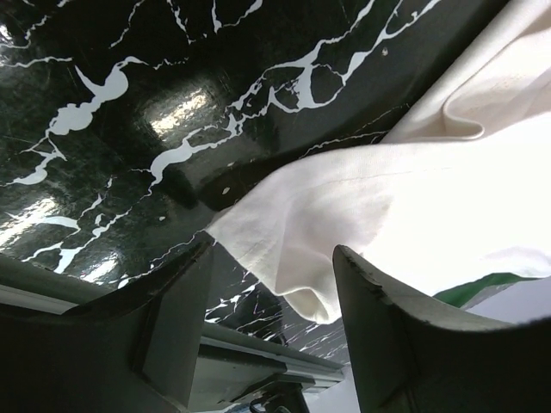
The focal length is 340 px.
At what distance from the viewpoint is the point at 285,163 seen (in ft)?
0.489

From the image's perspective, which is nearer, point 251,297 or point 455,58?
point 455,58

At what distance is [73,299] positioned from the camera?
16.7cm

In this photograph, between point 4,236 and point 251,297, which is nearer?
point 4,236

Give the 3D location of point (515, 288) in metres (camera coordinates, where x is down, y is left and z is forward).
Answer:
(0.172, -0.519, 0.723)

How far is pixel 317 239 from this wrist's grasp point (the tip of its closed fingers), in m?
0.028

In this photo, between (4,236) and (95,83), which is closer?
(95,83)

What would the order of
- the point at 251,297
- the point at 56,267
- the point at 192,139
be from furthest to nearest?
the point at 251,297, the point at 56,267, the point at 192,139

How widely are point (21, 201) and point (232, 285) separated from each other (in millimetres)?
129

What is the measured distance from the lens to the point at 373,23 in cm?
11.3

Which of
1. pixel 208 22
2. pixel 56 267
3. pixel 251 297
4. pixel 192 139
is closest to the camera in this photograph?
pixel 208 22

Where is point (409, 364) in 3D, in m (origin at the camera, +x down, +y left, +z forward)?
(0.031, -0.027, 0.068)

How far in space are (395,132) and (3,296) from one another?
190mm

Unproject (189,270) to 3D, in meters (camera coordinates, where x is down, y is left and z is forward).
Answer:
(0.020, 0.029, 0.111)

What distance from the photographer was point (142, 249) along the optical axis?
6.12 inches

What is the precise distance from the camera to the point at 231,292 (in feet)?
0.730

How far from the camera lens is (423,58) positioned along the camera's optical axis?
5.23 inches

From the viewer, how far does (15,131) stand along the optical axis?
0.095 meters

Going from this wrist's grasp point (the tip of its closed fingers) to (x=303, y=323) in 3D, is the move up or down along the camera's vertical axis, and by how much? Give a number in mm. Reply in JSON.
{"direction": "down", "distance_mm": 95}

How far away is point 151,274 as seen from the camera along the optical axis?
103 mm

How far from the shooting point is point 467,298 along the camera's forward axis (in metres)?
0.540

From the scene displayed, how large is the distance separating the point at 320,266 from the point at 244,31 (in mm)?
106

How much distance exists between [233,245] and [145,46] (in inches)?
3.23

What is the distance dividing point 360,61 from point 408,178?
0.065 m

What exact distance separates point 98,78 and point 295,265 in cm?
10.8

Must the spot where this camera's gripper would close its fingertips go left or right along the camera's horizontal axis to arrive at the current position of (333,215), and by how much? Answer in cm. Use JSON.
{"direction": "right", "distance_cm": 3.0}

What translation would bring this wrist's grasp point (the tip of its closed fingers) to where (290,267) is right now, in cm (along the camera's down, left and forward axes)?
(0.8, -0.8, 0.8)
